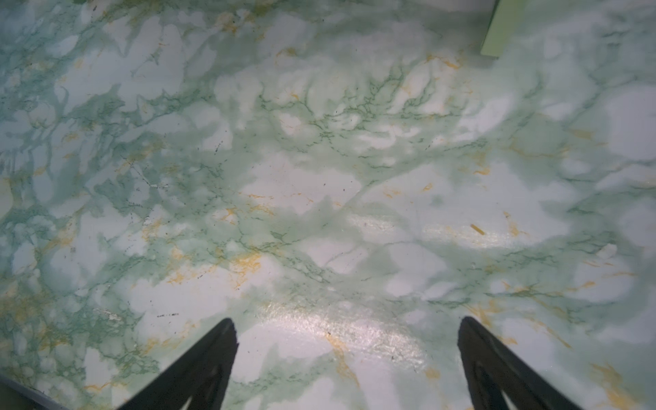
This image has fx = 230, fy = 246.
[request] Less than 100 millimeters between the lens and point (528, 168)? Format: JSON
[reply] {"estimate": false}
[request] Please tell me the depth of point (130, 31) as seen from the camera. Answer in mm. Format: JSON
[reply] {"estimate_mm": 269}
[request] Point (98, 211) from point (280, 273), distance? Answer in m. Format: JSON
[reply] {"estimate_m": 0.232}
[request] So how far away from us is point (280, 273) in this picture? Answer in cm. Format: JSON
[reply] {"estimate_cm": 19.6}
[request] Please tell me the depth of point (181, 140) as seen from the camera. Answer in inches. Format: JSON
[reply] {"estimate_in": 9.3}
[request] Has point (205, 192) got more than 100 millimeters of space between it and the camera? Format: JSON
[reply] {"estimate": true}
